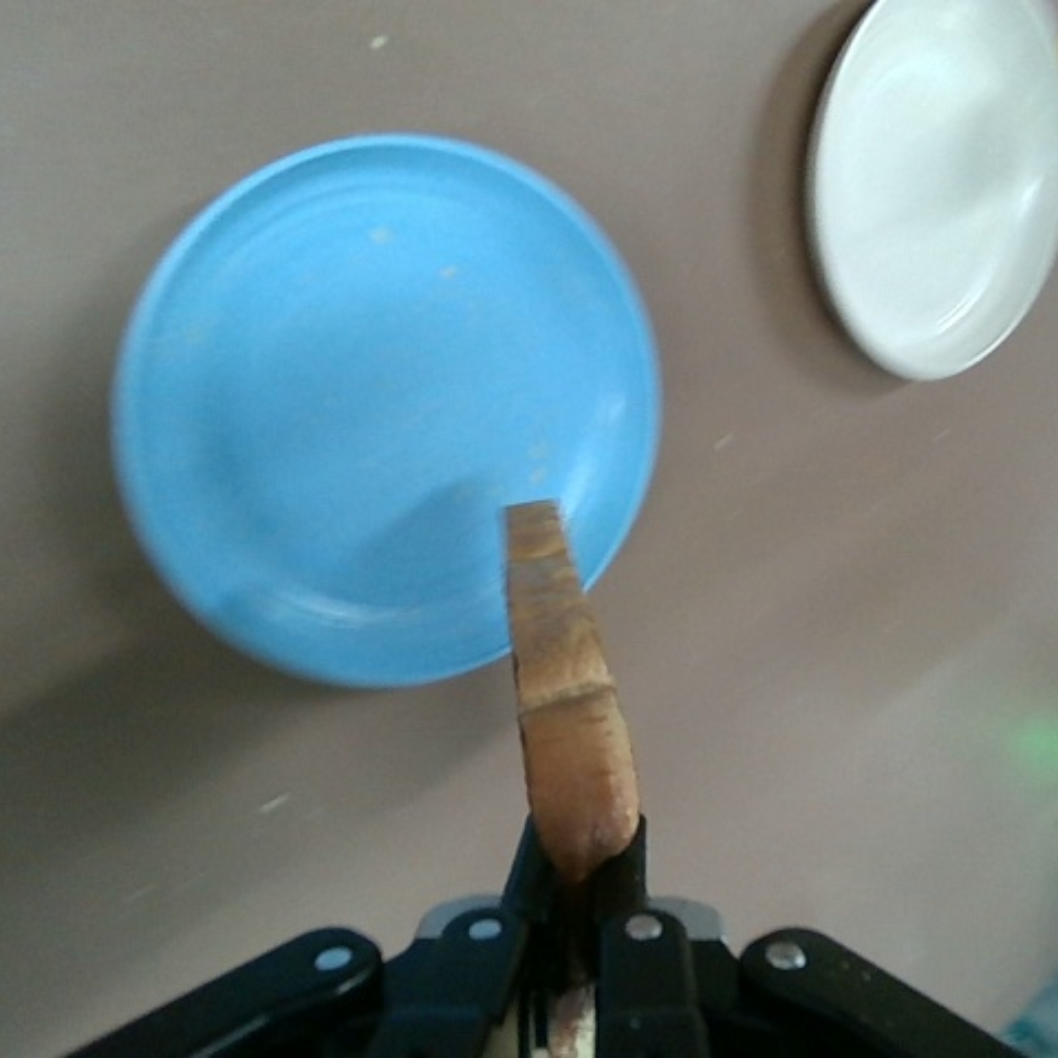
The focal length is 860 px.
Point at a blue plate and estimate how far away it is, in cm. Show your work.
Location: (393, 342)
Endpoints: (169, 583), (599, 230)
Apparent size = sqrt((599 - 169)^2 + (583 - 230)^2) = 556 px
Real size: about 20.2 cm
Depth = focal length * real size / apparent size = 860 * 20.2 / 556 = 31.2 cm
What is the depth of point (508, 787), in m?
0.41
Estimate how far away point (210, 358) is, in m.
0.28
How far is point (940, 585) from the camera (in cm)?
53.4
